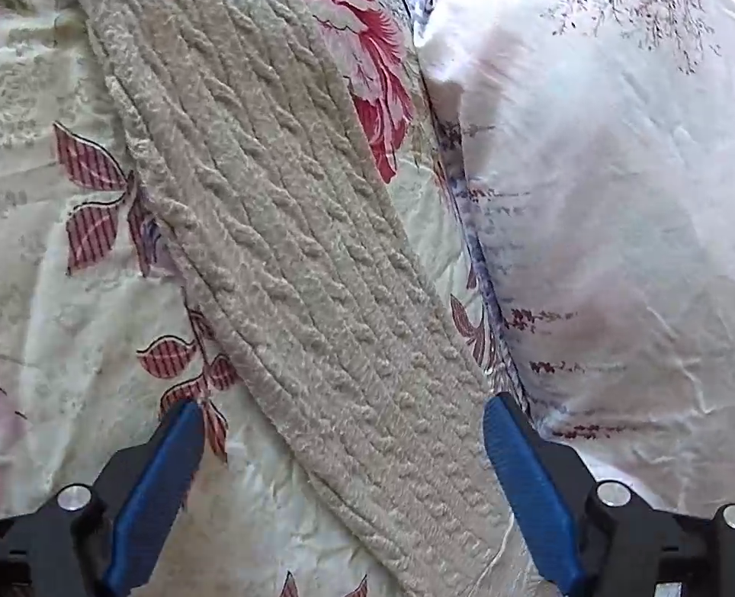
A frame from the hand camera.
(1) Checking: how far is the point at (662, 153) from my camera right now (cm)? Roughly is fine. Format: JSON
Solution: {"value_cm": 20}
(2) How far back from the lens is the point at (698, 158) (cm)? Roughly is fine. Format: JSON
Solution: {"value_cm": 20}
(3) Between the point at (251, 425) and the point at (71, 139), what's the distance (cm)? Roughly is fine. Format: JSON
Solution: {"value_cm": 10}
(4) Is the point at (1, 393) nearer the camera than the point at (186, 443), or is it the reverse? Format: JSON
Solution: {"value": "point at (1, 393)"}
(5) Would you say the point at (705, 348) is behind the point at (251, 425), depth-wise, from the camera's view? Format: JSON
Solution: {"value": true}
